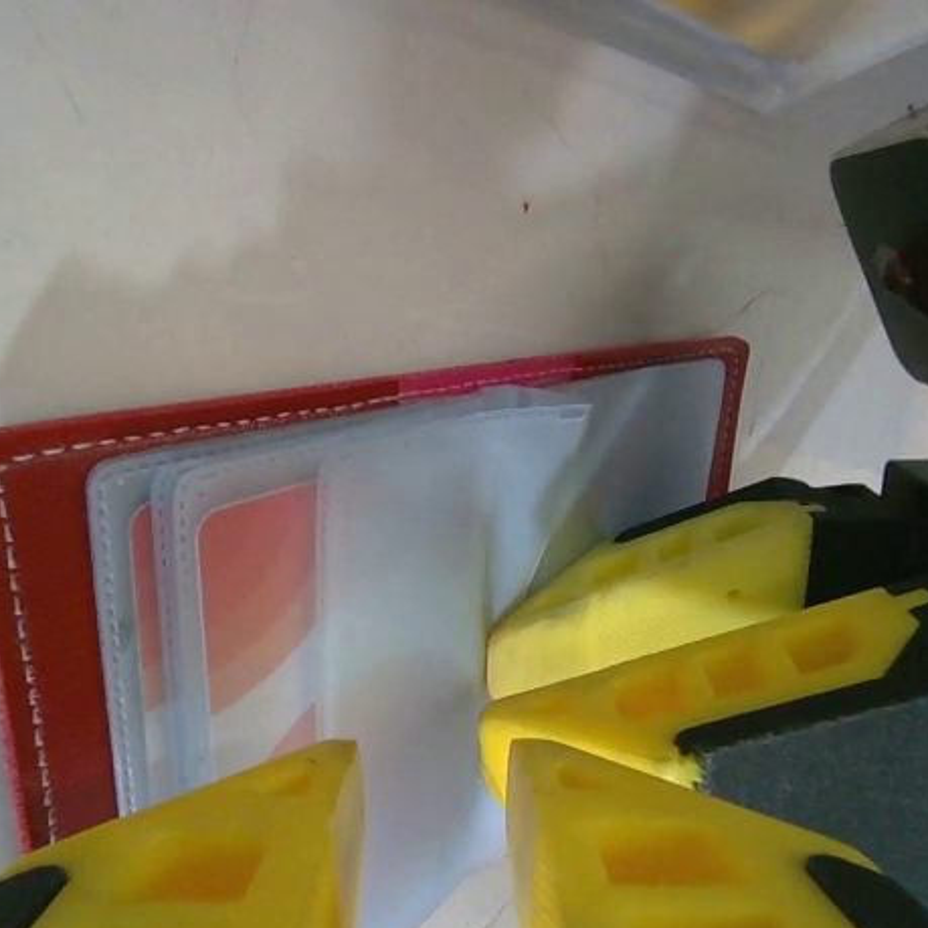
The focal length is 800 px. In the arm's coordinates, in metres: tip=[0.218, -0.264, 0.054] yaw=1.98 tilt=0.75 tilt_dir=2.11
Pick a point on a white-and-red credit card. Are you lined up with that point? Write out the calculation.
White-and-red credit card: pixel (249, 609)
Where the gripper would land, going straight down: (285, 669)
Gap right in the image ≈ -0.005 m
Gap up in the image ≈ 0.012 m
Image right, in the arm's axes = (cos(yaw), sin(yaw)) = (cos(1.98), sin(1.98)) = (-0.398, 0.917)
Image up, in the arm's axes = (-sin(yaw), cos(yaw)) = (-0.917, -0.398)
Move = gap right * image right + gap up * image up = -0.005 * (-0.398, 0.917) + 0.012 * (-0.917, -0.398) = (-0.009, -0.009) m
New position = tip + move = (0.218, -0.264) + (-0.009, -0.009) = (0.209, -0.273) m
Length of the move = sqrt((-0.009)^2 + (-0.009)^2) = 0.013 m
Lined up (within 0.02 m)? 0.013 < 0.02, so yes
